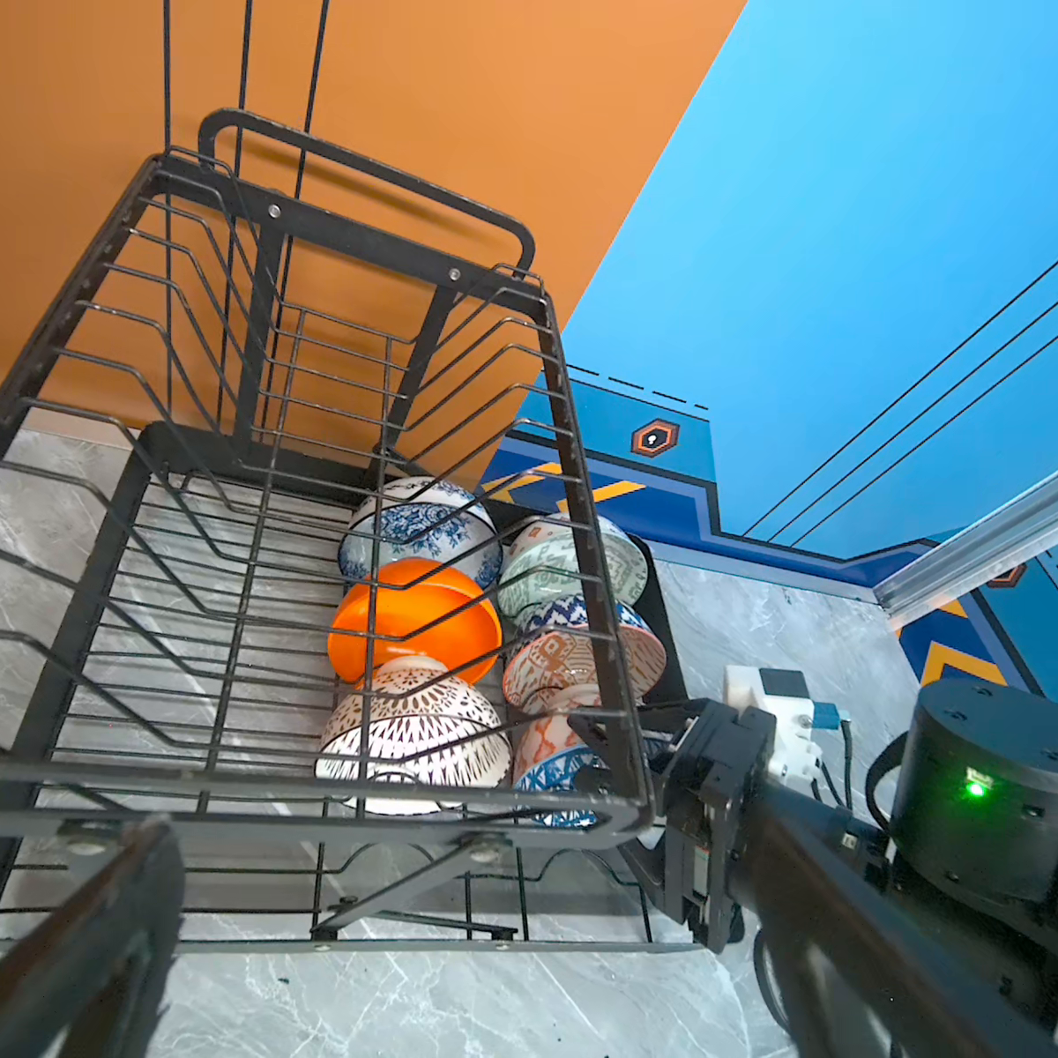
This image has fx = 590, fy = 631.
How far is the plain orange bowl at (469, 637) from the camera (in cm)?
37.9
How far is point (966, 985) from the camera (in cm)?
6.4
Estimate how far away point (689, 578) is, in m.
0.627
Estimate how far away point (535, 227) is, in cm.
39.3
